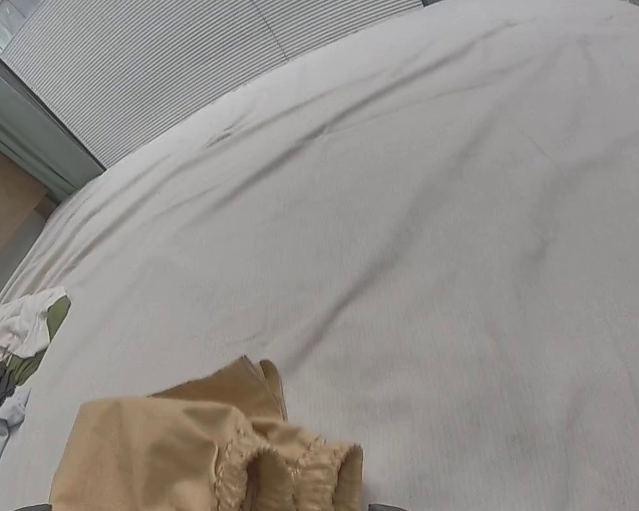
Determine the distance from the surface at (20, 119) to the surface at (394, 130). Report lengths in centimetres.
Answer:
130.5 centimeters
What is the true 3D distance from the surface at (216, 437) to the surface at (247, 497)? Report lengths in centimetres.
Answer:
4.8 centimeters
Need depth of the surface at (6, 164) from the camera. Report lengths in centimetres.
Answer:
99.3 centimeters
Straight-line distance, the surface at (36, 482) to the surface at (432, 155)? Report lengths in centimetres.
Answer:
55.5 centimeters
Say the depth of the surface at (247, 497). Report lengths in centimetres.
Answer:
12.9 centimeters
Which has the larger distance to the camera, the surface at (20, 119) or the surface at (216, 437)?
Answer:
The surface at (20, 119)
What's the range from the camera to the surface at (432, 155)? Report lengths in centimetres.
Answer:
35.2 centimeters
